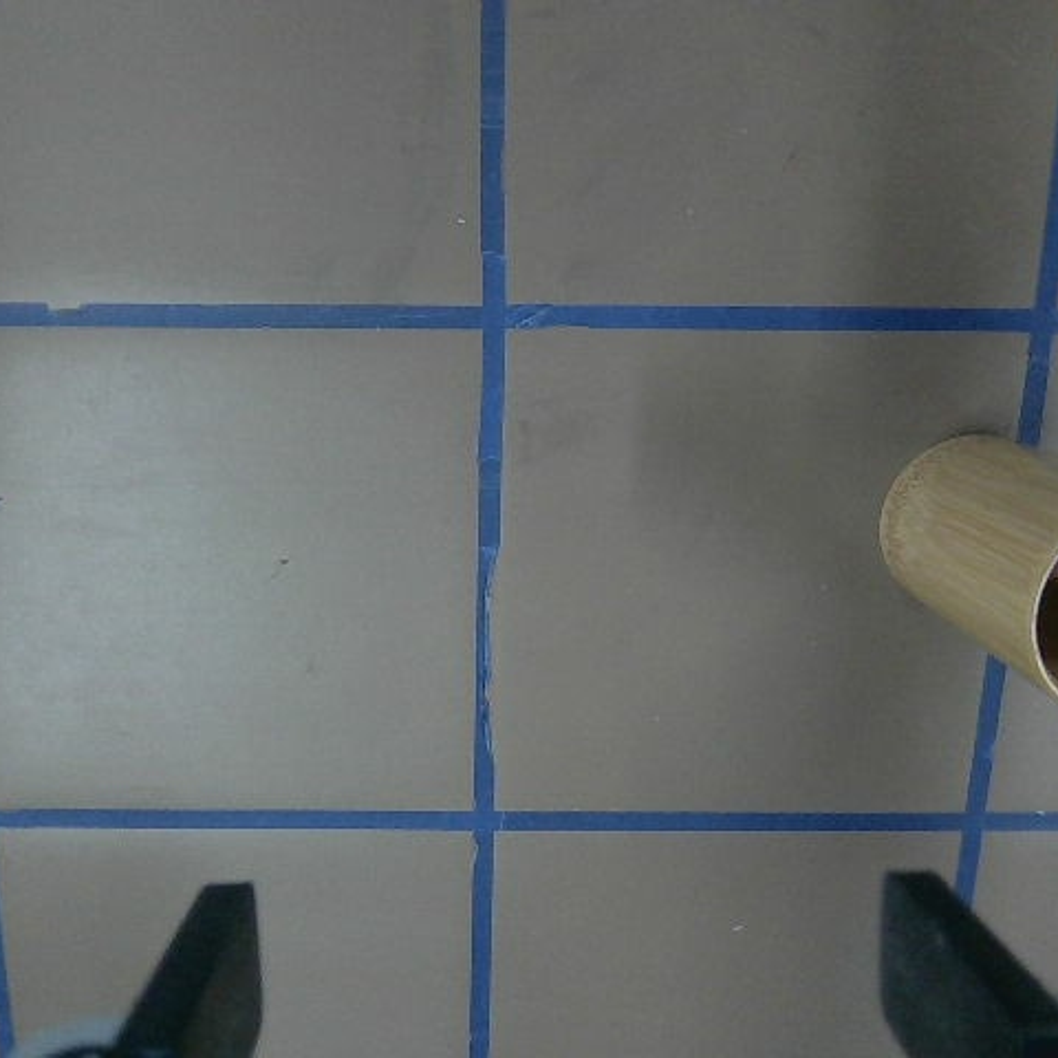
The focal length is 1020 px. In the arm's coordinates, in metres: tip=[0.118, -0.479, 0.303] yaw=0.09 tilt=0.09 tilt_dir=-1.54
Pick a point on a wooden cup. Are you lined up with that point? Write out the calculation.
Wooden cup: at (984, 512)
Where the gripper would land: (518, 539)
Gap right in the picture ≈ 0.171 m
Gap up in the picture ≈ 0.023 m
Picture right, in the arm's axes = (cos(yaw), sin(yaw)) = (cos(0.09), sin(0.09)) = (0.996, 0.090)
Picture up, in the arm's axes = (-sin(yaw), cos(yaw)) = (-0.090, 0.996)
Move = gap right · picture right + gap up · picture up = 0.171 · (0.996, 0.090) + 0.023 · (-0.090, 0.996) = (0.168, 0.038) m
New position = tip + move = (0.118, -0.479) + (0.168, 0.038) = (0.286, -0.441) m
Distance to move = √(0.168² + 0.038²) = 0.172 m
Lined up (within 0.02 m)? 0.172 ≥ 0.02, so no
